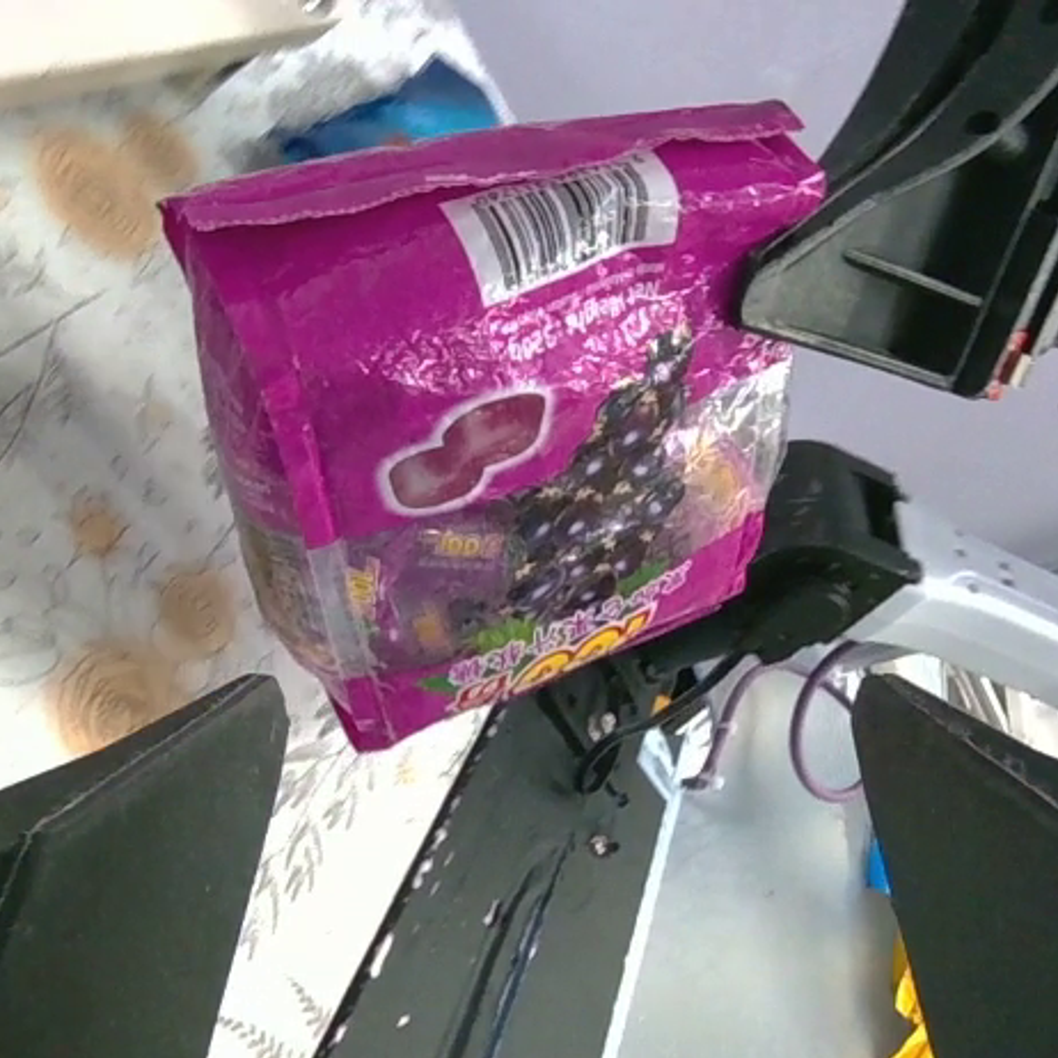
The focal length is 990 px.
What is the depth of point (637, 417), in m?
0.23
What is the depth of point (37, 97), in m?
0.24
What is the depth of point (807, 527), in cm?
42.8
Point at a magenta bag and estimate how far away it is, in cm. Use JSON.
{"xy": [498, 399], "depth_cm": 19.8}
